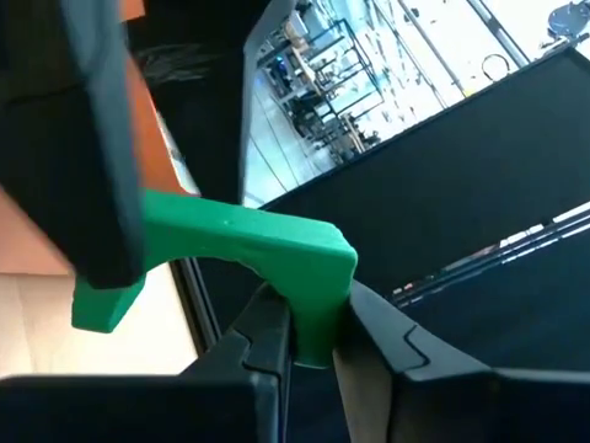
Depth ordering question: the green arch block at (240, 240) in front of the point at (402, 231) relative to the camera? (Y/N)
Answer: Y
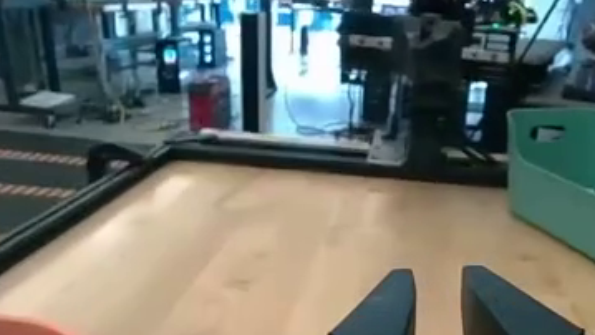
Depth ordering question: the point at (302, 320) in front of the point at (145, 116) relative to the camera? (Y/N)
Answer: Y
